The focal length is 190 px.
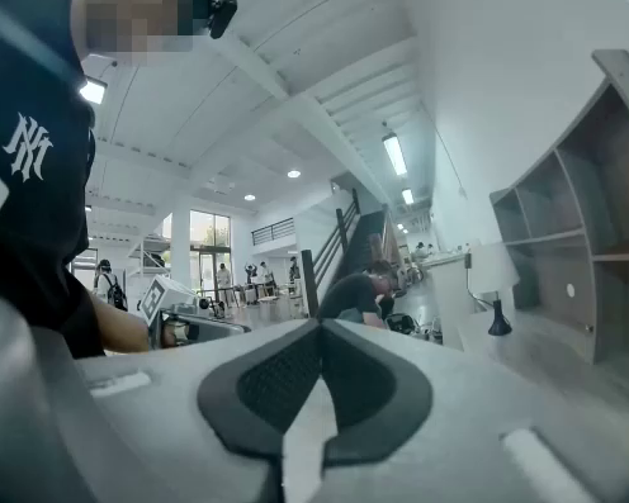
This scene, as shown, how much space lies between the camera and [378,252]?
2929mm

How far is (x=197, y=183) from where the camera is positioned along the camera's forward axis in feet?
8.290

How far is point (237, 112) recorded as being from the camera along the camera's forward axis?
1.716m

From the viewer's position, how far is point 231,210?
460.1 cm

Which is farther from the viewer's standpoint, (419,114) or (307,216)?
(307,216)

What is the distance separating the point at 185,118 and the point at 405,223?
4.376 m

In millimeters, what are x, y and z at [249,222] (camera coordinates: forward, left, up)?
(4802, 1689, 729)

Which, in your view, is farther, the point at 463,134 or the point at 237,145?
the point at 237,145

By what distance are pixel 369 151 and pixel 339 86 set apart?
142.4cm

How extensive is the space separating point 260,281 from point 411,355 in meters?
4.931

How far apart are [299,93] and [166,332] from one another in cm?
191.0

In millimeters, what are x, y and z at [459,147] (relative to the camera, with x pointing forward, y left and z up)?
(1259, -1259, 872)

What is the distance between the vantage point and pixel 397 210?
4108 millimetres

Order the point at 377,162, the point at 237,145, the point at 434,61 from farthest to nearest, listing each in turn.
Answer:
the point at 377,162, the point at 237,145, the point at 434,61

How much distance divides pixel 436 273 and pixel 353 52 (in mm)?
1977

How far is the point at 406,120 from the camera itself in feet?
6.935

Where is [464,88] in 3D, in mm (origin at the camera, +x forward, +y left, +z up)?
(708, -896, 950)

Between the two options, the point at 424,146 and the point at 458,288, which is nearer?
the point at 458,288

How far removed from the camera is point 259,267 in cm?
477.5

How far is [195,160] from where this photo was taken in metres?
2.398

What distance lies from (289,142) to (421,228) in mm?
3275

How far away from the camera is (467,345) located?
616 millimetres

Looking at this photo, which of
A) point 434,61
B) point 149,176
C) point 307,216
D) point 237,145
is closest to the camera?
point 434,61
